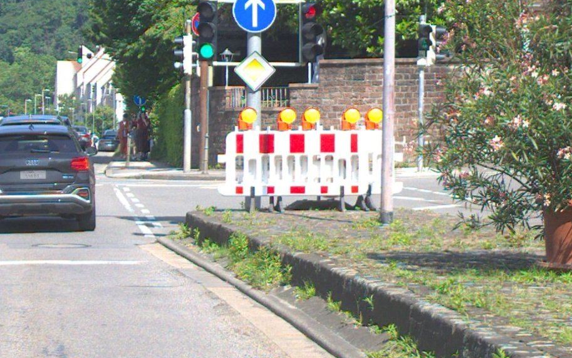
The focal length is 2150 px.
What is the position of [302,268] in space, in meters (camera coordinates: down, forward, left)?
(0.82, 19.64, -0.15)

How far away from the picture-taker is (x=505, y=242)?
20.3 metres

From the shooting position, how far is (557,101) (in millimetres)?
16319

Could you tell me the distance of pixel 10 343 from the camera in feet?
49.4

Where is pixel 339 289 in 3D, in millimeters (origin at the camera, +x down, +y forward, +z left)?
(903, 17710, -440)

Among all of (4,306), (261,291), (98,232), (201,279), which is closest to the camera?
(4,306)

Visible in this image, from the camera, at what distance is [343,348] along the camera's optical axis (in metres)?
14.9

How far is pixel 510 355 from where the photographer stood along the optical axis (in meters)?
10.8

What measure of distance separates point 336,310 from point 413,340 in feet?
10.3

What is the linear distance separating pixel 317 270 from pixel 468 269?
102 inches

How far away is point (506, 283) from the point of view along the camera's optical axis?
14.9m

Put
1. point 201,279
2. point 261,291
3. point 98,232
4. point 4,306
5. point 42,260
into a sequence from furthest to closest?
1. point 98,232
2. point 42,260
3. point 201,279
4. point 261,291
5. point 4,306

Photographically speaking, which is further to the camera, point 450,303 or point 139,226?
point 139,226

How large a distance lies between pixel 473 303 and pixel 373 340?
67.8 inches

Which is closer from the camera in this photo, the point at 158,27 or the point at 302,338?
the point at 302,338

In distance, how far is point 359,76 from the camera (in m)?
49.1

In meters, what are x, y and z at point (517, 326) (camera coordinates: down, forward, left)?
(0.82, 12.08, -1.29)

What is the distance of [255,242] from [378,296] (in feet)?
22.3

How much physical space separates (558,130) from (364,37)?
3510cm

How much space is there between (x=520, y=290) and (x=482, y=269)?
196 centimetres

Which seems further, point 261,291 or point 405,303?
point 261,291

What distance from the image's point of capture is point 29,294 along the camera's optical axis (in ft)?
62.4

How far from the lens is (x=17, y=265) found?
74.9ft
